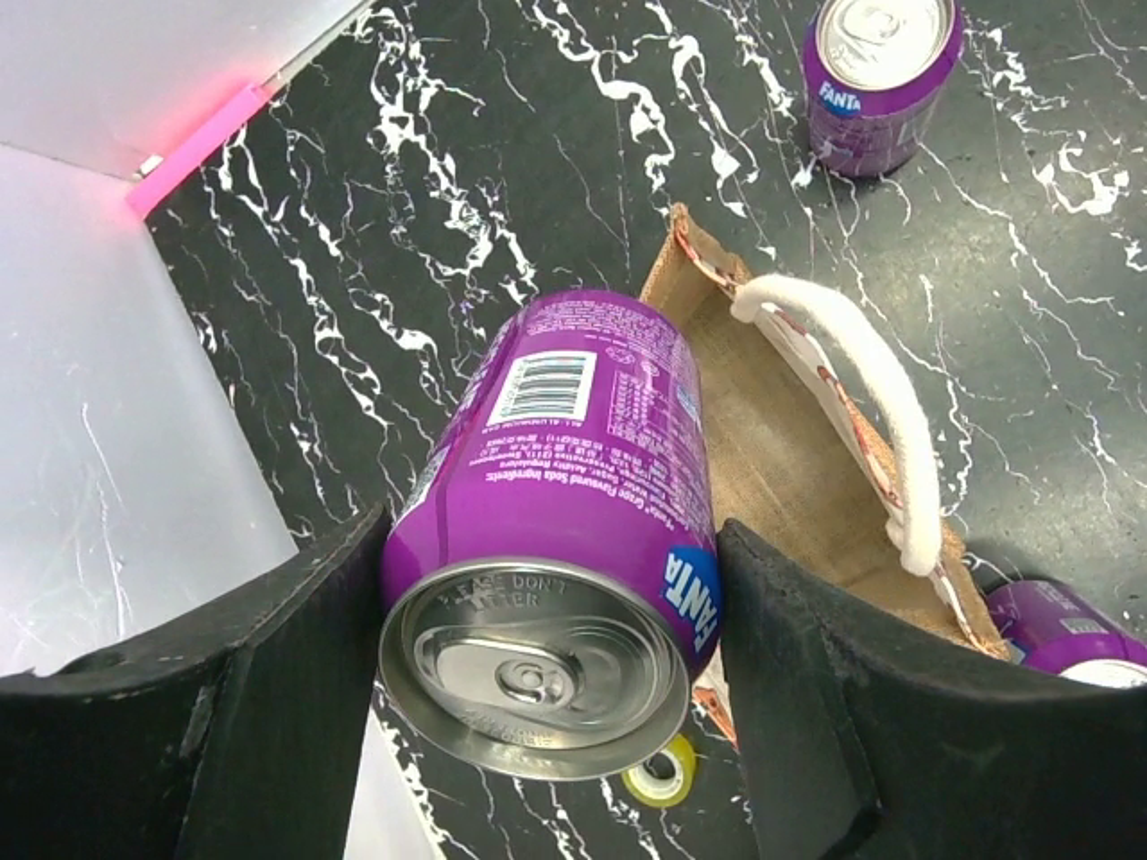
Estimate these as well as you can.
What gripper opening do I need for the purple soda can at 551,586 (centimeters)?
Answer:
approx. 5.6 centimetres
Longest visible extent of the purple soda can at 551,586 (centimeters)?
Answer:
approx. 11.0 centimetres
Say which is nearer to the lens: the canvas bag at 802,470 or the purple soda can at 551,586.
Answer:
the purple soda can
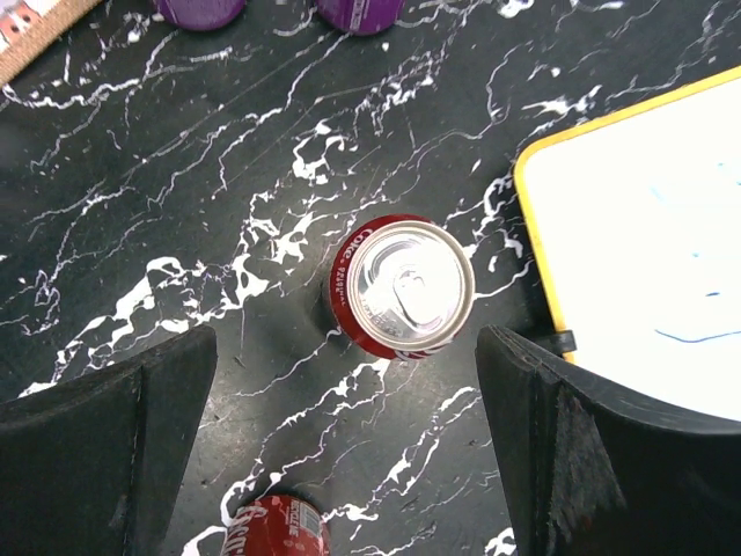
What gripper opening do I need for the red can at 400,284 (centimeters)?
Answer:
approx. 6.1 centimetres
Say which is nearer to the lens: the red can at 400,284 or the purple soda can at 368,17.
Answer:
the red can
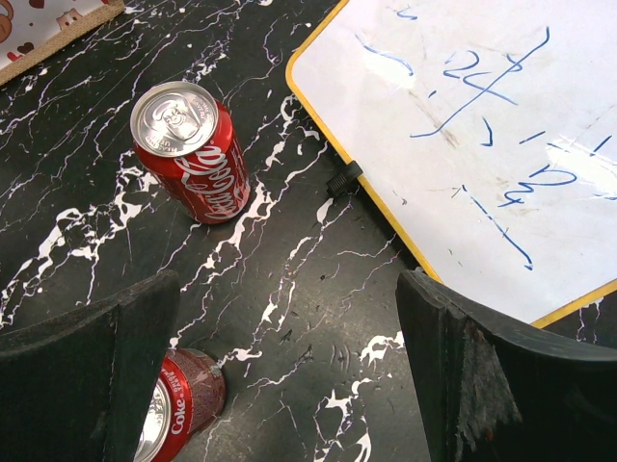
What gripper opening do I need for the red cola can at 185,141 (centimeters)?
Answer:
approx. 6.2 centimetres
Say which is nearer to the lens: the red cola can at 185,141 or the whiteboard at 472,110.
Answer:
the red cola can
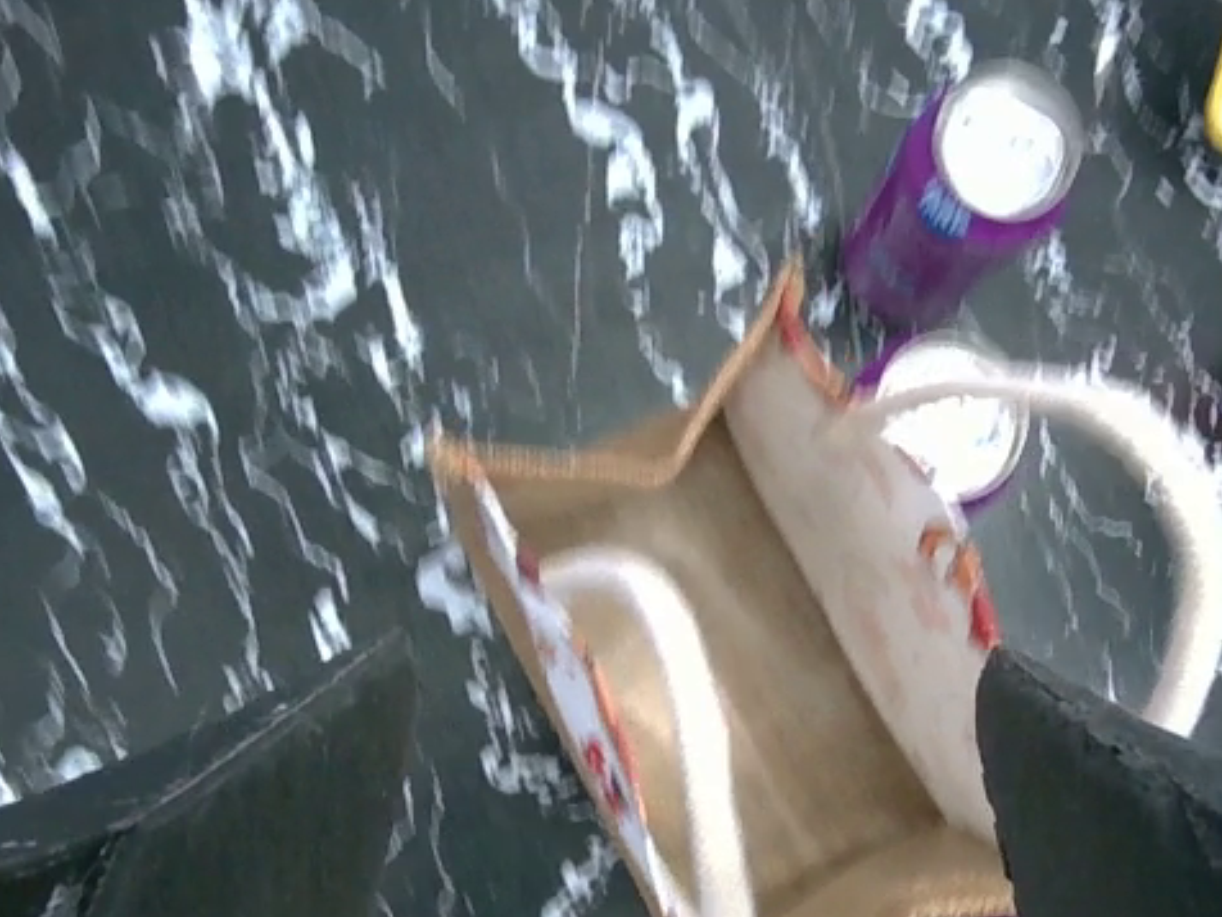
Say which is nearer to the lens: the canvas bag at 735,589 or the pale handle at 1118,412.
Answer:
the pale handle
